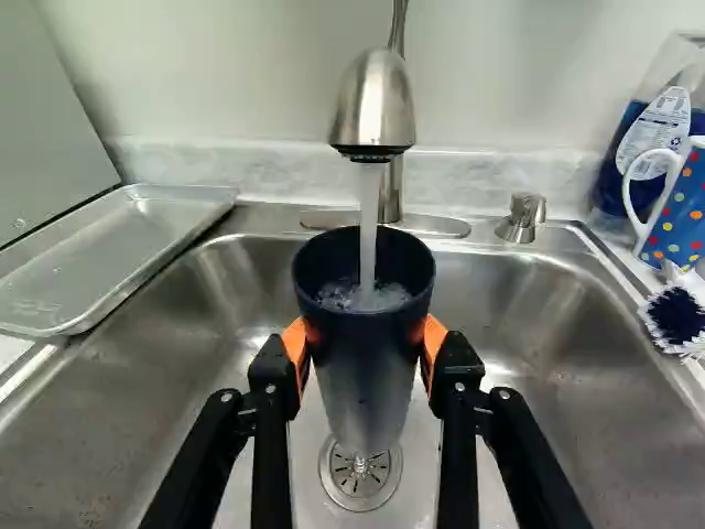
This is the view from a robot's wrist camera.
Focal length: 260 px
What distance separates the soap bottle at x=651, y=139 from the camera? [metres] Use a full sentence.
From the lens, the soap bottle at x=651, y=139 is about 0.313 metres away.
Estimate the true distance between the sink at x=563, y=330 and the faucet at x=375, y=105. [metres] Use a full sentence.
The direct distance between the sink at x=563, y=330 and the faucet at x=375, y=105 works out to 0.371 metres.
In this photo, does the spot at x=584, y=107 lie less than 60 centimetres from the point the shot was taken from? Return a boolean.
True
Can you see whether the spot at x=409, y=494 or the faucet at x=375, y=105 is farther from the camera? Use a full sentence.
Of the two, the spot at x=409, y=494 and the faucet at x=375, y=105, the farther is the spot at x=409, y=494.
